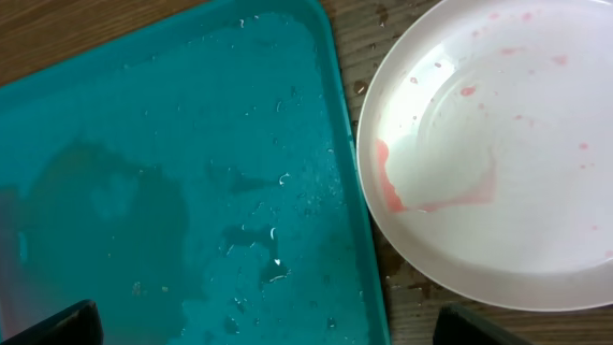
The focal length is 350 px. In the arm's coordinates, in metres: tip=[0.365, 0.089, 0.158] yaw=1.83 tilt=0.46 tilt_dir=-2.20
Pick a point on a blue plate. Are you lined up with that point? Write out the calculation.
Blue plate: pixel (156, 195)
Where the gripper would land: (335, 224)
Gap right in the picture ≈ -0.150 m
Gap up in the picture ≈ 0.016 m
Picture right, in the arm's axes = (cos(yaw), sin(yaw)) = (cos(1.83), sin(1.83)) = (-0.256, 0.967)
Picture up, in the arm's axes = (-sin(yaw), cos(yaw)) = (-0.967, -0.256)
Move = gap right × picture right + gap up × picture up = -0.150 × (-0.256, 0.967) + 0.016 × (-0.967, -0.256) = (0.023, -0.149) m
Target = tip + move = (0.365, 0.089) + (0.023, -0.149) = (0.388, -0.060) m
Distance to move = √(0.023² + (-0.149)²) = 0.151 m
Lined up (within 0.02 m)? 0.151 ≥ 0.02, so no
